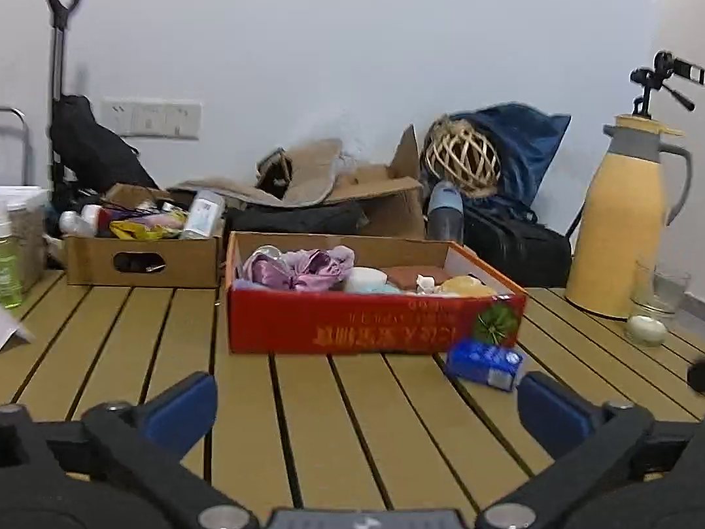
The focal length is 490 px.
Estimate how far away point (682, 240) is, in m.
2.081
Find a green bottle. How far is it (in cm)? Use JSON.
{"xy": [6, 255], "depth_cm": 45.5}
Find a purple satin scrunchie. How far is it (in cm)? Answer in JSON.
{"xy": [318, 270], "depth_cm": 59.2}
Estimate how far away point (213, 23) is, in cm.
104.0
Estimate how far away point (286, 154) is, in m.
0.976
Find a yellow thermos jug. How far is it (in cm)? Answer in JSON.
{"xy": [624, 214], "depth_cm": 64.0}
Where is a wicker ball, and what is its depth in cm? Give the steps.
Position in the image: (460, 155)
Opposite edges: (429, 135), (498, 177)
Size in pixels = sqrt((498 - 429)**2 + (177 - 135)**2) = 81 px
Real size ~ 20.0 cm
Depth = focal length * real size / size in pixels = 490 * 20.0 / 81 = 121.0 cm
